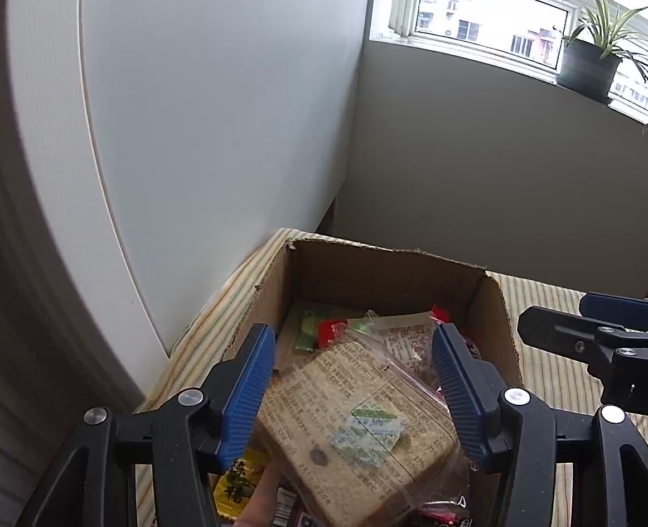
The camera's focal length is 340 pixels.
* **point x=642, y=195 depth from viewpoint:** 542 millimeters
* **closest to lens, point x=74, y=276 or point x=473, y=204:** point x=74, y=276
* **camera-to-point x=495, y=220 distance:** 716 millimeters
